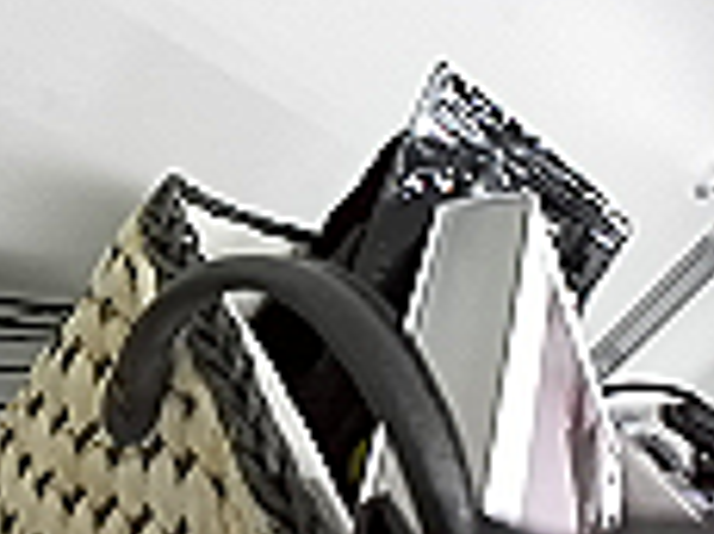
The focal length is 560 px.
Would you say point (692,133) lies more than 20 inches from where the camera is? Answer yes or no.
Yes.

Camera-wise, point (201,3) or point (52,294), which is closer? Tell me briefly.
Between point (201,3) and point (52,294), the one closer to the camera is point (201,3).

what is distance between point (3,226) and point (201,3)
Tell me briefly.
Going straight from point (3,226) to point (201,3) covers 8.3 inches.

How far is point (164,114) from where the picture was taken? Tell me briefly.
Point (164,114) has a depth from the camera of 15.7 inches.

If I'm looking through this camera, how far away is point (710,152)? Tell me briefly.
The depth of point (710,152) is 46.5 inches.

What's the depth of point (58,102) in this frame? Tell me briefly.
The depth of point (58,102) is 13.8 inches.

